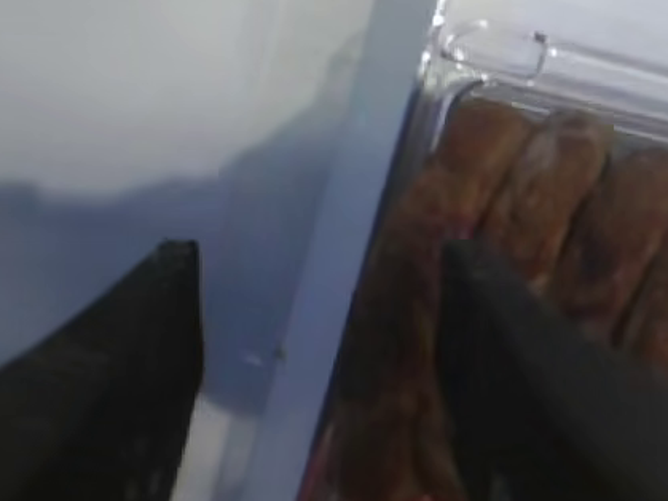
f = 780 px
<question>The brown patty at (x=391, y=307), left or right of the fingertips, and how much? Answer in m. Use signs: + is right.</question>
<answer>0.013</answer>
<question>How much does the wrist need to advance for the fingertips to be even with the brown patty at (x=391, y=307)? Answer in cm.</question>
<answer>1.9</answer>
